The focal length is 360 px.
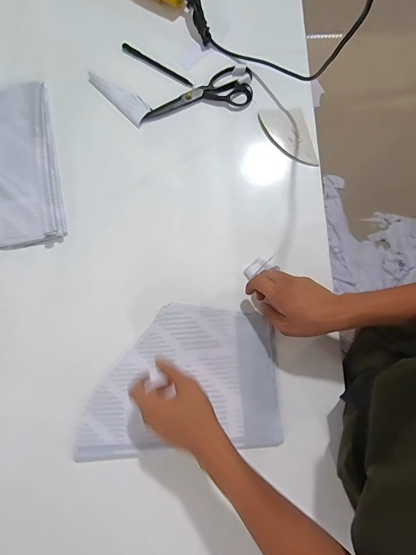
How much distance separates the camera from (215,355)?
1.858 ft

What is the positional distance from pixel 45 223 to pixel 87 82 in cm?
29.5

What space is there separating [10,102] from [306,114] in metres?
0.536

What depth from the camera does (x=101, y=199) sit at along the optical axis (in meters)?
0.649

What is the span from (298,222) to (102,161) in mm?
374

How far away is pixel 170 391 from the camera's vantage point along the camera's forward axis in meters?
0.458

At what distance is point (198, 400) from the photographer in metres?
0.446

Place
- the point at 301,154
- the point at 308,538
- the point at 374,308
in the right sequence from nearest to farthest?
the point at 308,538 < the point at 374,308 < the point at 301,154

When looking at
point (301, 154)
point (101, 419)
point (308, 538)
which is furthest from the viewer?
point (301, 154)

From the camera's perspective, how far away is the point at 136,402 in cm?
46.4

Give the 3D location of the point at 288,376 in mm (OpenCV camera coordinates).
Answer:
(128, 158, 568)

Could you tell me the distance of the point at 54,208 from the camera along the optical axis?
2.010ft

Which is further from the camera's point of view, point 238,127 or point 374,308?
point 238,127

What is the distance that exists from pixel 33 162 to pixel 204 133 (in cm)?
30.6

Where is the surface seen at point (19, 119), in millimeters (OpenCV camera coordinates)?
(-342, -285, 644)

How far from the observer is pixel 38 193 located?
1.996ft

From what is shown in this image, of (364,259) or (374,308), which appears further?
(364,259)

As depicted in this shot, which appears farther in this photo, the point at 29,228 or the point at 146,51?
the point at 146,51

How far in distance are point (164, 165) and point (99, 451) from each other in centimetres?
48.6

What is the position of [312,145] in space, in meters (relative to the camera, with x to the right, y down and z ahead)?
(0.186, -0.235, 0.636)

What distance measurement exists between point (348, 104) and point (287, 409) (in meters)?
1.686

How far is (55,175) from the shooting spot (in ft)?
2.073

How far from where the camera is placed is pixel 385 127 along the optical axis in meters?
1.691
